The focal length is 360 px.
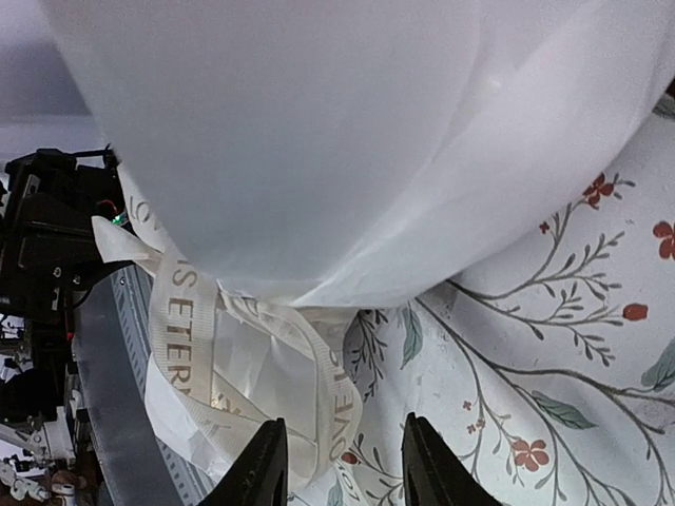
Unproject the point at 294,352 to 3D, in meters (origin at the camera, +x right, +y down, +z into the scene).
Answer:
(-0.016, 0.036, 0.124)

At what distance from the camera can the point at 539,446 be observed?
109 millimetres

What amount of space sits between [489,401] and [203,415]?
4.29 inches

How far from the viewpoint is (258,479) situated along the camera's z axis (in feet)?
0.217

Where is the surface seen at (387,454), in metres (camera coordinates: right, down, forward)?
(0.023, 0.097, 0.151)

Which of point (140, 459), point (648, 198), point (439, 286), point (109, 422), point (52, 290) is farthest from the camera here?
point (109, 422)

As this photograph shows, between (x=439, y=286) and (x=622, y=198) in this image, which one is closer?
(x=622, y=198)

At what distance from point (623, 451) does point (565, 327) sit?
55mm

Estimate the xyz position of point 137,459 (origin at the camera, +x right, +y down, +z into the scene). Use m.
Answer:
(-0.260, 0.269, 0.360)

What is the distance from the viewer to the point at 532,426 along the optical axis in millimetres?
113

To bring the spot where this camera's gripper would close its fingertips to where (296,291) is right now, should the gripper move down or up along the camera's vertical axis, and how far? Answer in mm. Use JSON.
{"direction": "up", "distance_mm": 40}

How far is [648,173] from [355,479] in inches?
7.45

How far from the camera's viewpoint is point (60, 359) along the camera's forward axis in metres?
2.241

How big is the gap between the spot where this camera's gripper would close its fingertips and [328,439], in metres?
0.032

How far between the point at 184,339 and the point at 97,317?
482mm

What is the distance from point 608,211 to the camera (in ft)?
0.336

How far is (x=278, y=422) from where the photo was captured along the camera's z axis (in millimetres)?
91

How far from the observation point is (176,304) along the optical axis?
0.119m

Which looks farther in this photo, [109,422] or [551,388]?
[109,422]

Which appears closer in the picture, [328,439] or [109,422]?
[328,439]

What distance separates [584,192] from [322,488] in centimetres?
19.6

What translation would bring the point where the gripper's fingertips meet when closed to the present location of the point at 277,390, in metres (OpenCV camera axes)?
(-0.024, 0.000, 0.034)

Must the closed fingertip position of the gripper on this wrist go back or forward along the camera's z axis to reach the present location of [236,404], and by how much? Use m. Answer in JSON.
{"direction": "forward", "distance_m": 0.030}

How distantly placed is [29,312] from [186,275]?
148mm

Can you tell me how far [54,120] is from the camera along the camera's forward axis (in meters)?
0.462

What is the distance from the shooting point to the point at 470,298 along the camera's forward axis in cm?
13.4

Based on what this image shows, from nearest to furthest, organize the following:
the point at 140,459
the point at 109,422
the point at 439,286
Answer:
the point at 439,286 → the point at 140,459 → the point at 109,422
